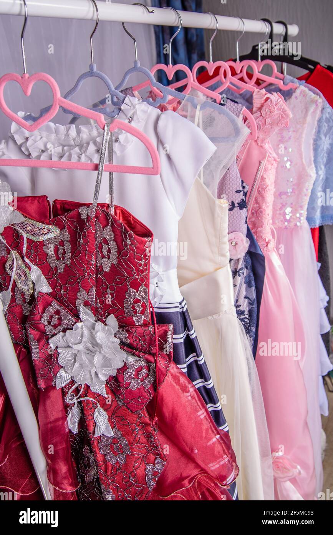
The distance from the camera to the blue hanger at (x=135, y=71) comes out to 1.17m.
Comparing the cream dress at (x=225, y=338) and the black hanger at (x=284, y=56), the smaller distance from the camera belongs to the cream dress.
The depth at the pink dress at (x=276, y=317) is 1.36m.
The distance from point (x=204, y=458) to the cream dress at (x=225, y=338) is 0.27m.
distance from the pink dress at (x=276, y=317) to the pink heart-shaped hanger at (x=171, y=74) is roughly 0.62m
